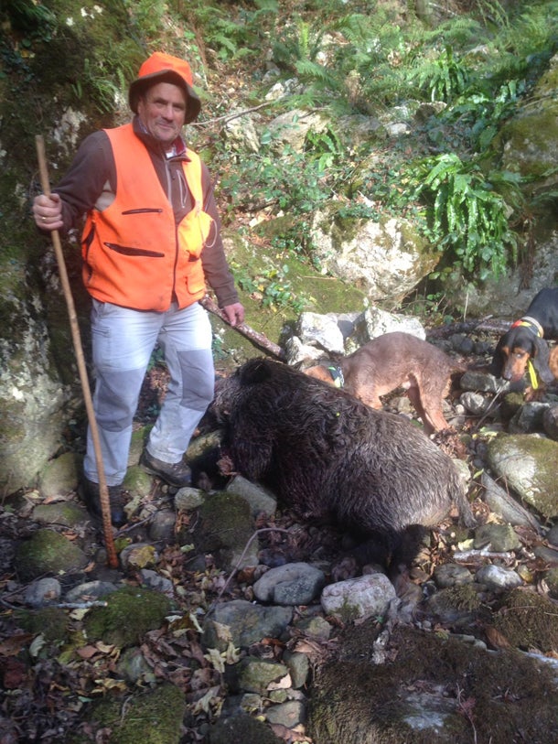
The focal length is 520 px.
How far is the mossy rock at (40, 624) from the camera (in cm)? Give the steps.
Edges: (20, 612), (69, 631)
True span ~ 30.1 cm
Span in pixels = sqrt((69 - 20)**2 + (631 - 612)**2) = 53 px
Depth = focal length * true span / span in pixels = 520 * 30.1 / 53 = 295.3 cm
